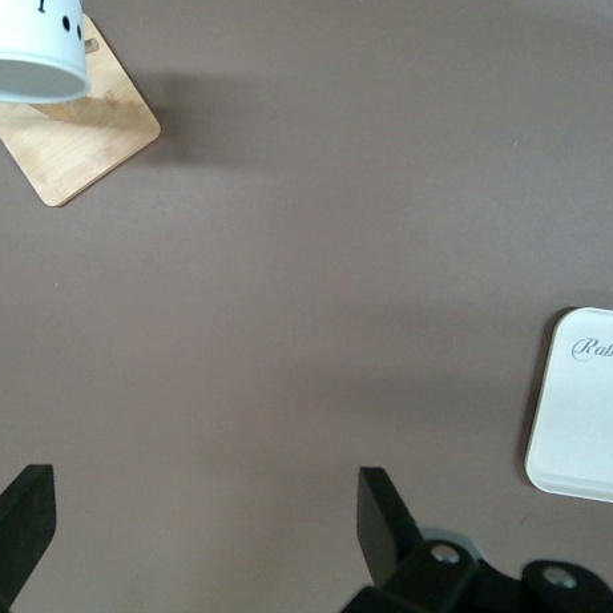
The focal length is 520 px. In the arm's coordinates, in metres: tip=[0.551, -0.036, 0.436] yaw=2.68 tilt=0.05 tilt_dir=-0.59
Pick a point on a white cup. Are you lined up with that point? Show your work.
White cup: pixel (8, 31)
Where the gripper would land: (250, 321)
Error right in the image ~ -0.130 m
Error up in the image ~ 0.210 m
Image right, in the arm's axes = (cos(yaw), sin(yaw)) = (cos(2.68), sin(2.68)) = (-0.895, 0.445)
Image up, in the arm's axes = (-sin(yaw), cos(yaw)) = (-0.445, -0.895)
Move = error right * image right + error up * image up = -0.130 * (-0.895, 0.445) + 0.210 * (-0.445, -0.895) = (0.023, -0.246) m
Goal = tip + move = (0.551, -0.036) + (0.023, -0.246) = (0.574, -0.282) m
Distance to move = sqrt(0.023**2 + (-0.246)**2) = 0.247 m
Lined up (within 0.02 m)? 0.247 >= 0.02, so no
